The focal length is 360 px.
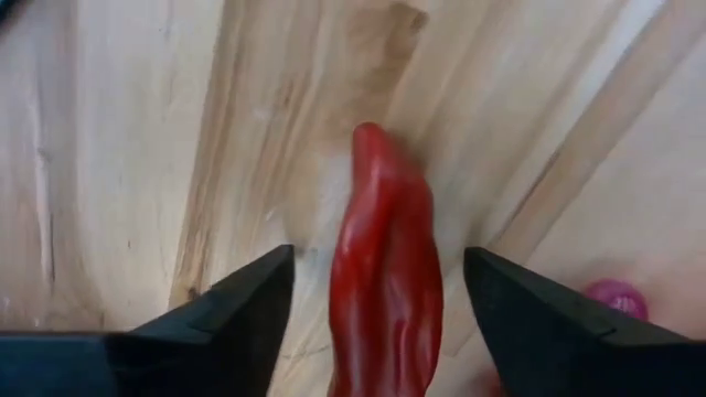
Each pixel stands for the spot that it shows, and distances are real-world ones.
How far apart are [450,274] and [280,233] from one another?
0.060 meters

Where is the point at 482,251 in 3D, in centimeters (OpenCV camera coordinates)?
(3.6, 1.4, 10.0)

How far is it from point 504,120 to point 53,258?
0.529ft

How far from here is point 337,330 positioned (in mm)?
99

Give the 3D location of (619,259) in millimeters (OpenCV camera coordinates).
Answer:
(89, 20, 118)

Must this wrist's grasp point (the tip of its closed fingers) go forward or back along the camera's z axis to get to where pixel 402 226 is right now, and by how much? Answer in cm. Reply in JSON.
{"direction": "back", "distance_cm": 1.9}

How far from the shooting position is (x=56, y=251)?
12.8cm

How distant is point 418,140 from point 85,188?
10.7 centimetres

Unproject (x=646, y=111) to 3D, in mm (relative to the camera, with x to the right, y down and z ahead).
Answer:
(78, -24, 94)

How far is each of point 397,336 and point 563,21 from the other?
0.089 meters

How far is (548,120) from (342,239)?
6.4cm

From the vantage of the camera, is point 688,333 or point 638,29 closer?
point 638,29

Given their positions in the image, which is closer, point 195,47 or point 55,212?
point 195,47

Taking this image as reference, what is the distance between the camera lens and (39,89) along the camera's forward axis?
9.9 centimetres

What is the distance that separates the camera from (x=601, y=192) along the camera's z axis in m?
0.106

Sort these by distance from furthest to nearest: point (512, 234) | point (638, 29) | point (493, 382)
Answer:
point (493, 382), point (512, 234), point (638, 29)

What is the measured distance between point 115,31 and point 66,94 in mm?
25

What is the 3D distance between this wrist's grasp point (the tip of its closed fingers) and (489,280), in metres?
0.031

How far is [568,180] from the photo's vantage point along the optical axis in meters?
0.105

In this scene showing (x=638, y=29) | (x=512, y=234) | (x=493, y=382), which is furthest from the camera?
(x=493, y=382)

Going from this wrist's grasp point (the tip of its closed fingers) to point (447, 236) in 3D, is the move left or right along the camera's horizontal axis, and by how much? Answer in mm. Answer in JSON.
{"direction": "right", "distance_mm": 20}

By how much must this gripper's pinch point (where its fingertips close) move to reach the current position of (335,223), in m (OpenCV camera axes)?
(-0.016, -0.012, 0.007)

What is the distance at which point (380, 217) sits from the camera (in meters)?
0.087

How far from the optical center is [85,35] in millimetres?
91

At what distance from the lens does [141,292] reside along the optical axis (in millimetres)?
136

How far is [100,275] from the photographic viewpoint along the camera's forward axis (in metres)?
0.133
